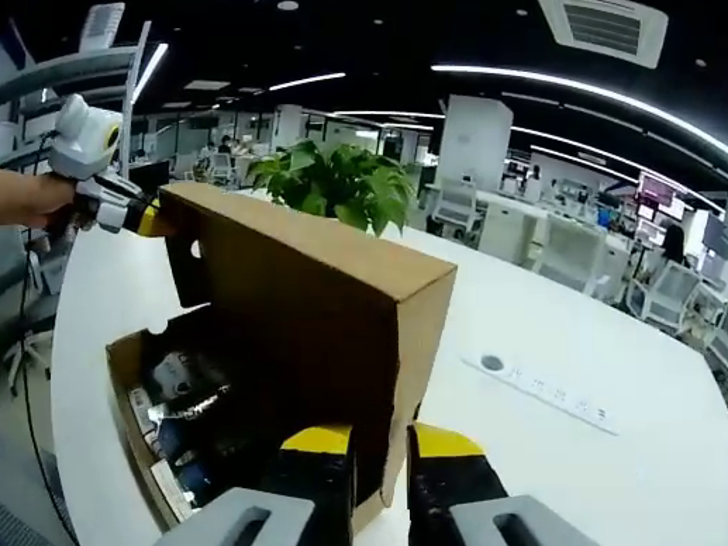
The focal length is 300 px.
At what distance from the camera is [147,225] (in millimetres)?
236

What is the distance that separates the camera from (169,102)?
462.7 cm

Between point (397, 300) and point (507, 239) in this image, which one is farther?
point (507, 239)

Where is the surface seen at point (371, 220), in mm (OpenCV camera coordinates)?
(16, -120, 671)

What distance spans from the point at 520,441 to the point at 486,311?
341 millimetres

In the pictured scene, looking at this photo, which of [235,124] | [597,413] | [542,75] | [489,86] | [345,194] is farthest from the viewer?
[235,124]

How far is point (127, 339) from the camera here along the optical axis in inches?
10.01

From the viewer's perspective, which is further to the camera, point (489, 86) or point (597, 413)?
point (489, 86)

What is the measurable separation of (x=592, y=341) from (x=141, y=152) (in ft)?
23.776

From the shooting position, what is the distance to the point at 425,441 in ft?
0.283

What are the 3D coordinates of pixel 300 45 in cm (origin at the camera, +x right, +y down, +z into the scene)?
(-102.6, -350.3, 351.7)

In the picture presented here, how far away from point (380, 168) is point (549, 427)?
0.588 metres

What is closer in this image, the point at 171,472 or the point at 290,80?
the point at 171,472

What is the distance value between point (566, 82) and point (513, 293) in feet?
12.473

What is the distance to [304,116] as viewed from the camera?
18.870 ft

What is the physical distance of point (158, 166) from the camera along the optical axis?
6.556 ft

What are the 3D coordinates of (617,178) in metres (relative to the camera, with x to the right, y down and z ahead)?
(5.219, -2.074, 4.284)

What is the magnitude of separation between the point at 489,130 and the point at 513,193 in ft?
4.234

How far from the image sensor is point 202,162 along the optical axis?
17.527 feet

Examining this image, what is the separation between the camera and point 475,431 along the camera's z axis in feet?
1.009

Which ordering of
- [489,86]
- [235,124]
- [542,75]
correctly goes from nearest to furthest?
[542,75], [489,86], [235,124]

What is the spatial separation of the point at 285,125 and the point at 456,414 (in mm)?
6717

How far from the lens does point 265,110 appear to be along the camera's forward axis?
5752 mm
